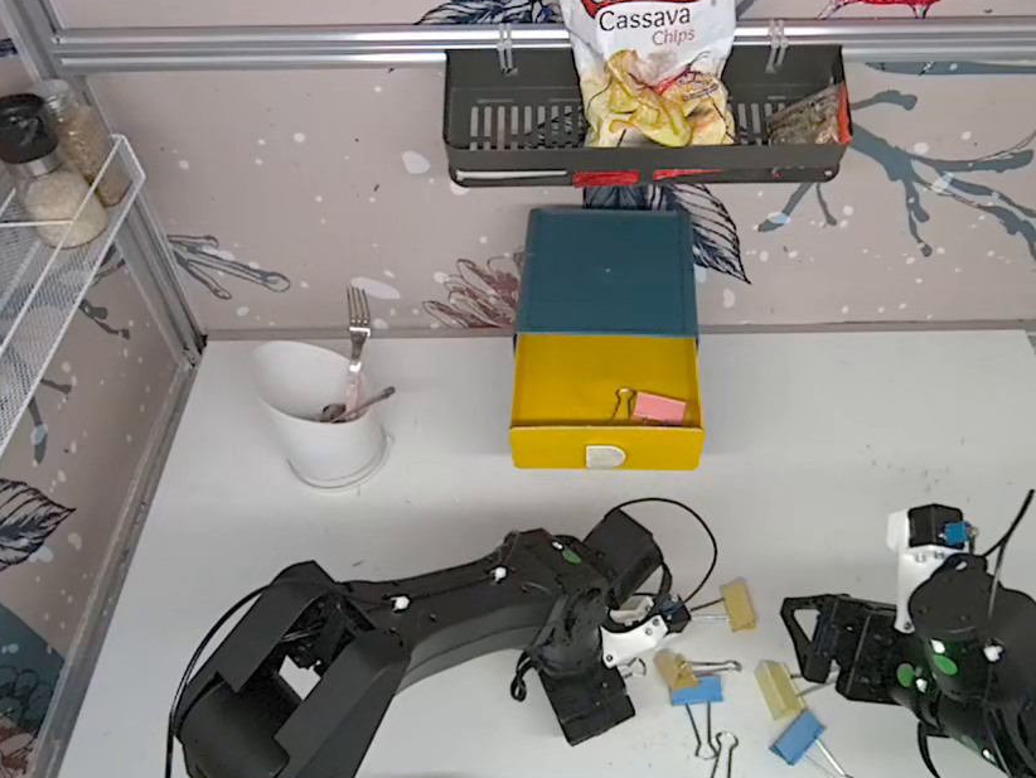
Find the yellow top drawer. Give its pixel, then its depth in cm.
(574, 396), 94.9 cm
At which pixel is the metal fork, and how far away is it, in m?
(358, 305), 1.043 m
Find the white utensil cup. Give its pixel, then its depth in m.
(294, 381), 1.033 m
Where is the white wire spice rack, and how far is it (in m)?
(15, 288), 0.842 m
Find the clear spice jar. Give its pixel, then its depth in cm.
(83, 135), 86.2 cm
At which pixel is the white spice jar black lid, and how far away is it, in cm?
(20, 129), 78.6 cm
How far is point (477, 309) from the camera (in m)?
1.26
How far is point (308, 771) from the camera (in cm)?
47.3
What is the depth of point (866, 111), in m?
1.05
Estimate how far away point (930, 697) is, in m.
0.60
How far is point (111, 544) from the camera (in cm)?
108.6
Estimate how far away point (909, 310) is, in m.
1.26
